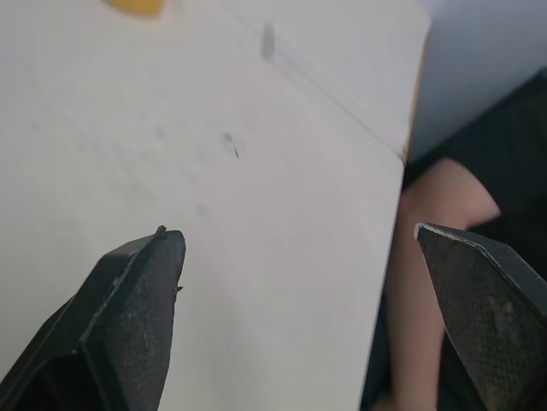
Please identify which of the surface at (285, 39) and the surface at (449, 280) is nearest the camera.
surface at (449, 280)

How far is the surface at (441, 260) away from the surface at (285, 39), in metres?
0.286

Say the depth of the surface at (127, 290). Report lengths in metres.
0.063

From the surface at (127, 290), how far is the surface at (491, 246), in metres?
0.076

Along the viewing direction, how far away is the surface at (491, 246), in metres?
0.073

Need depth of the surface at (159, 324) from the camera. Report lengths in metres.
0.076

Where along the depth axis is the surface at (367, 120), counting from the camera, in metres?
0.333

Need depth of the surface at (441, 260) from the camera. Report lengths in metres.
0.088

